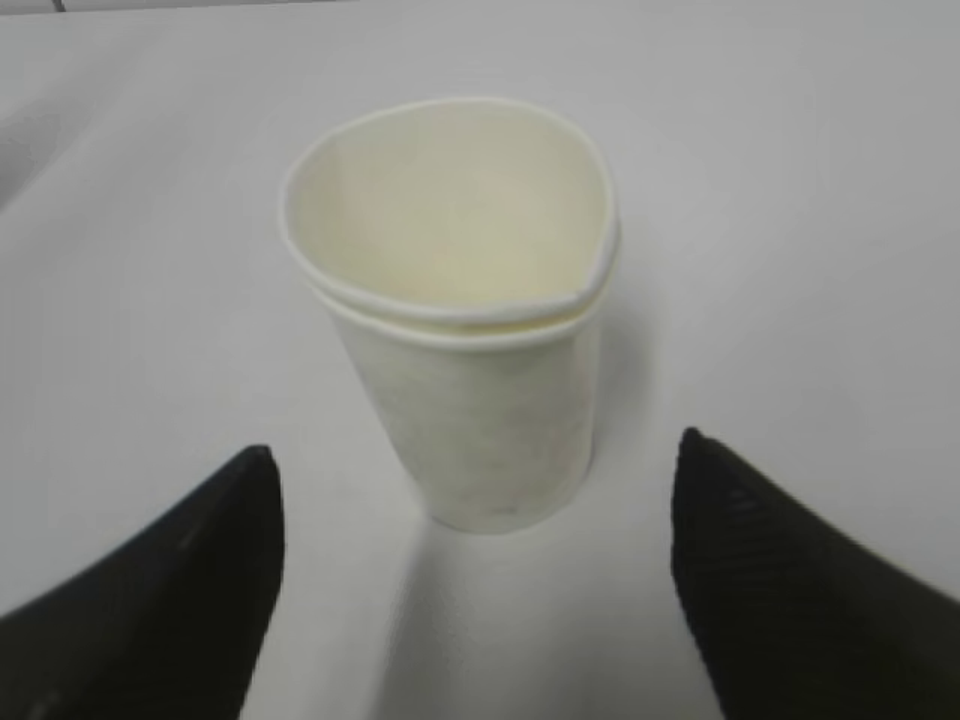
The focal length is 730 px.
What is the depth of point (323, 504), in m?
0.205
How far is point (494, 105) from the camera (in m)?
0.171
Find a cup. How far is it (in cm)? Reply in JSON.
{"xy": [452, 228], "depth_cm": 19.2}
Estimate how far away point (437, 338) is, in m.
0.129
